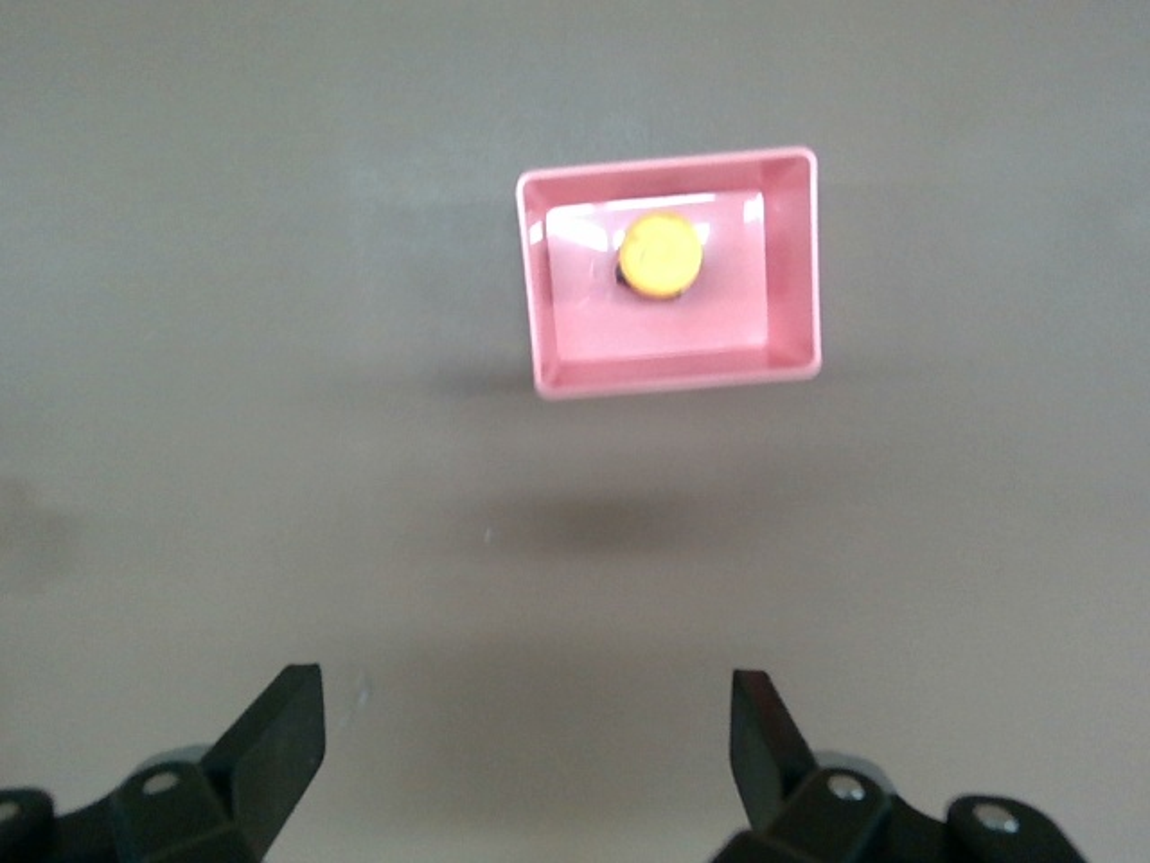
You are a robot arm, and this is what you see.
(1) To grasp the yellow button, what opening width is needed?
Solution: To grasp the yellow button, the gripper must open about 3.9 centimetres.
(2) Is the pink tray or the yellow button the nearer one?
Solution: Between the pink tray and the yellow button, the one more in the foreground is the yellow button.
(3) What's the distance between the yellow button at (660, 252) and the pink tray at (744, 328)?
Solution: The vector from the yellow button at (660, 252) to the pink tray at (744, 328) has a length of 10.8 centimetres.
